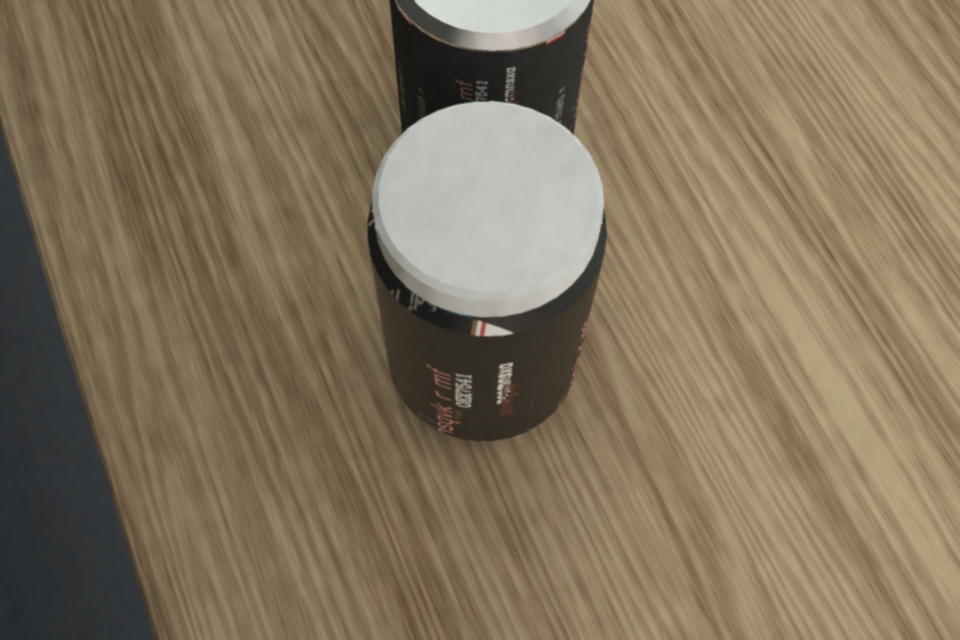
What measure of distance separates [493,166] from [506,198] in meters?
0.012

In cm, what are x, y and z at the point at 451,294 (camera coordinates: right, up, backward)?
(-0.8, 0.7, -31.7)

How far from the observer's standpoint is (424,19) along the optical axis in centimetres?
37.6

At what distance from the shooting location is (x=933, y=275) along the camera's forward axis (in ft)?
1.504

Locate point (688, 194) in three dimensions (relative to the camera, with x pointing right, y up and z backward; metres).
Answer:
(0.089, 0.054, -0.474)

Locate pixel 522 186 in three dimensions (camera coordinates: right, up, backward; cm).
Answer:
(1.3, 4.0, -33.0)

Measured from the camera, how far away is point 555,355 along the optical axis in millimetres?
365

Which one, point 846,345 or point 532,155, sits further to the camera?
point 846,345

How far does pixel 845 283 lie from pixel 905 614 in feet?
0.440

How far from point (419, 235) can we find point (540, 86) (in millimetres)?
104

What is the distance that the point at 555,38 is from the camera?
0.378m

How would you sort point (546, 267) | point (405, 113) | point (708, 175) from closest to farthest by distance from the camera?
point (546, 267), point (405, 113), point (708, 175)

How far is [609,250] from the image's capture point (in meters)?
0.462

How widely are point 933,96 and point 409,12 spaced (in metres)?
0.257

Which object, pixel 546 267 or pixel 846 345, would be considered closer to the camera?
pixel 546 267

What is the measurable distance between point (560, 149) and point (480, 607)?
17.0 centimetres

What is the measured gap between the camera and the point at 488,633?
39.5 cm

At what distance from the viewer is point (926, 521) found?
1.360 ft

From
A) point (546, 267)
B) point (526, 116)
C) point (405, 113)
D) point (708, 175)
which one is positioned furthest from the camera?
point (708, 175)

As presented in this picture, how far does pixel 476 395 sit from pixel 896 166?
22.9 centimetres

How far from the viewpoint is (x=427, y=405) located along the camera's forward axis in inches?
15.82

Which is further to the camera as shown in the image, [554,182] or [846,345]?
[846,345]

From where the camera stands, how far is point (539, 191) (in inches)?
12.98
